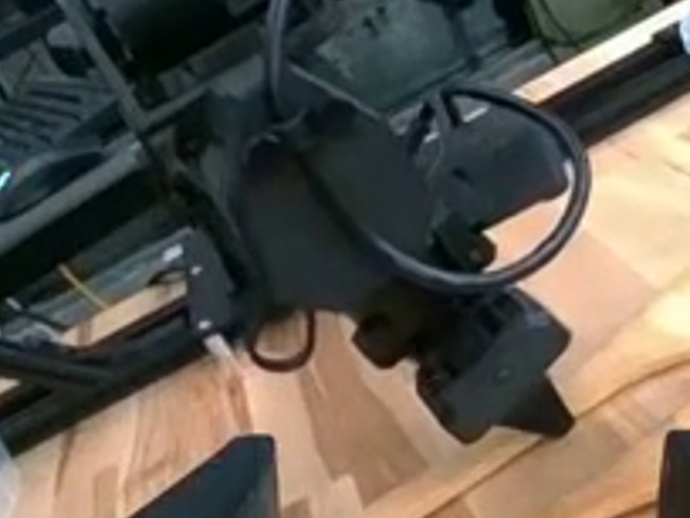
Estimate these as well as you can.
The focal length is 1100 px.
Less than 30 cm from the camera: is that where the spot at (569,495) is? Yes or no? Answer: no
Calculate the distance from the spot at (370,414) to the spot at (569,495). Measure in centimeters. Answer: 15.8 cm
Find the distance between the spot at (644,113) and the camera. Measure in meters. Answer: 0.747 m
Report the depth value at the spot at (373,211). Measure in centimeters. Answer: 36.1 cm
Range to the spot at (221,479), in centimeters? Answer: 9.3 cm
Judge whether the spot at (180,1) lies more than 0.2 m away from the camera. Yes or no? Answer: yes
